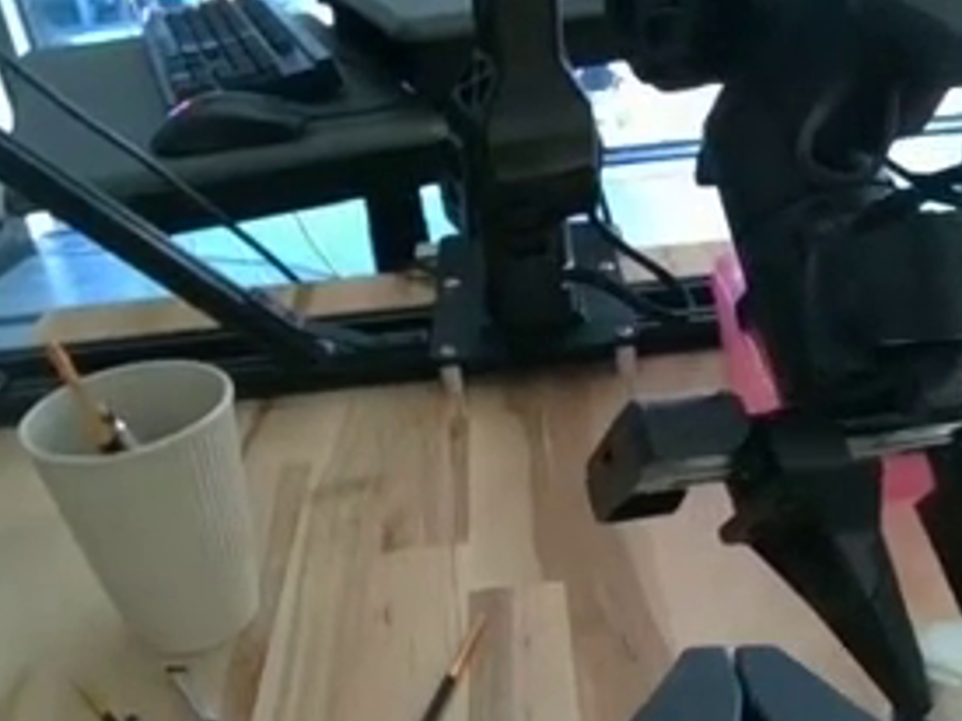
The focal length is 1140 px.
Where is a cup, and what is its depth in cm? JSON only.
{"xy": [148, 498], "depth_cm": 44.0}
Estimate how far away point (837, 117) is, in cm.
31.4
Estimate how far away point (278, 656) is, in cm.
48.8
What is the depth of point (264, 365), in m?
0.69
